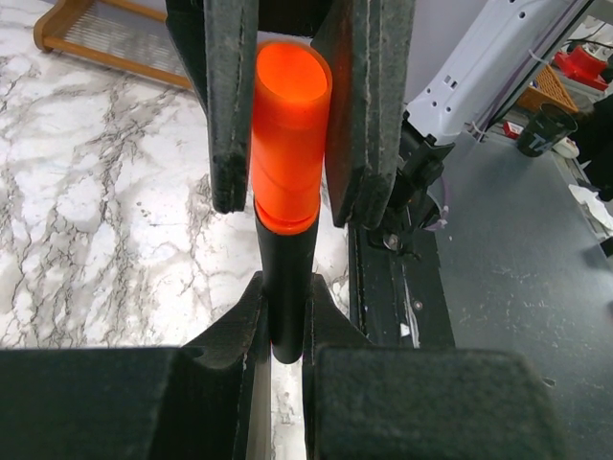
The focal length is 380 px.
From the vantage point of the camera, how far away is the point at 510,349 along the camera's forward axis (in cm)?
50.0

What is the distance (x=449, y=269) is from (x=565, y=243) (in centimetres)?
30.1

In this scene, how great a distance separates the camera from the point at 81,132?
48.9cm

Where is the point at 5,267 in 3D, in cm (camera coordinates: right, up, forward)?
(-29.8, -3.2, 36.3)

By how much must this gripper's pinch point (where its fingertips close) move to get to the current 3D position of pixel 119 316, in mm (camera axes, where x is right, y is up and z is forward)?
(-183, -63, 222)

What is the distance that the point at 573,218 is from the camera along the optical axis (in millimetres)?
747

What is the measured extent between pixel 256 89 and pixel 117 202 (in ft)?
1.435

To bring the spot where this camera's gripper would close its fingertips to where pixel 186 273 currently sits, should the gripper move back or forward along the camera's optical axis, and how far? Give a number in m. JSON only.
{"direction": "forward", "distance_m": 0.271}

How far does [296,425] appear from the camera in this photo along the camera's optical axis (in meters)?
0.059

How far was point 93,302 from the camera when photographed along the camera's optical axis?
1.215 feet

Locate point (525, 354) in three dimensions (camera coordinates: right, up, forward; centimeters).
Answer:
(29.2, -16.2, 50.4)

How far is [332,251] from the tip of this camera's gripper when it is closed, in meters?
0.358

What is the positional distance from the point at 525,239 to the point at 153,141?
24.64 inches

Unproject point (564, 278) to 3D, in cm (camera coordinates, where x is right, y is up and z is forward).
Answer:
(43.0, -7.4, 62.6)

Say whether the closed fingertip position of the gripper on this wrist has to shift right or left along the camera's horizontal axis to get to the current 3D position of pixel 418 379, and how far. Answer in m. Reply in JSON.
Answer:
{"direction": "right", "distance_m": 0.016}

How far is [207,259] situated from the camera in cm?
44.0

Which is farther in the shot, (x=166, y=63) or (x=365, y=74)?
(x=166, y=63)

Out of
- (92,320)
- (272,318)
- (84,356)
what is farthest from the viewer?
(92,320)

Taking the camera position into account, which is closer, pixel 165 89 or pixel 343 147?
pixel 343 147

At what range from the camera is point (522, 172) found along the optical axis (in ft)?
2.594

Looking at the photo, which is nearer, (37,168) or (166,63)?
(37,168)

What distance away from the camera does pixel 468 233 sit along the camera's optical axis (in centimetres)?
61.5

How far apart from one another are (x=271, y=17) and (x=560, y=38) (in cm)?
76.5

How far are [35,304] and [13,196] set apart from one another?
0.138m

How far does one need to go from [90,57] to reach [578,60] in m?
1.404

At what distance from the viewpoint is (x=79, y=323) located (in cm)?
35.5

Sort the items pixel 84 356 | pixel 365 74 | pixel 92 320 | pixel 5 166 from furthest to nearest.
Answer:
pixel 5 166
pixel 92 320
pixel 365 74
pixel 84 356
